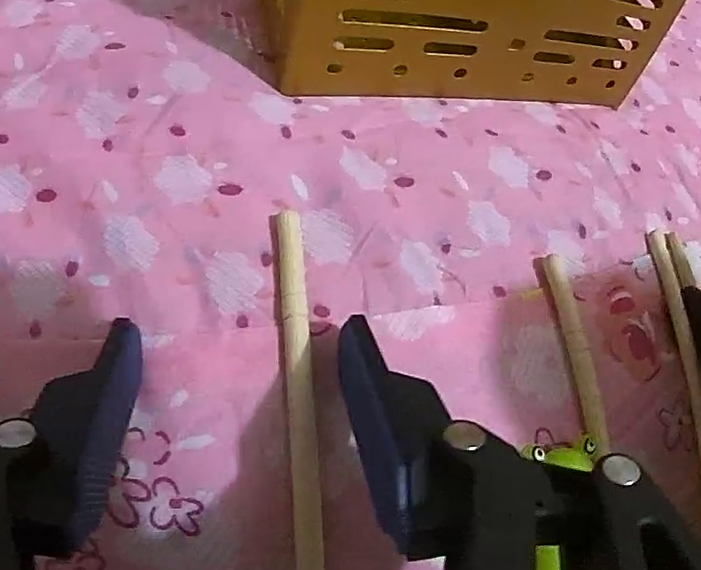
The surface at <44, 94> has a depth from the camera of 14 centimetres.
The surface at <234, 512> lies at roughly 11 centimetres from the camera.
Of the pair the surface at <62, 520> and the surface at <505, 4>, the one farther out is the surface at <505, 4>.
Measured in 3D, the distance from the surface at <214, 257> to the surface at <376, 327> is 4 centimetres.
The depth of the surface at <132, 167> is 14 centimetres.
The surface at <214, 257> sits 14 centimetres from the camera.
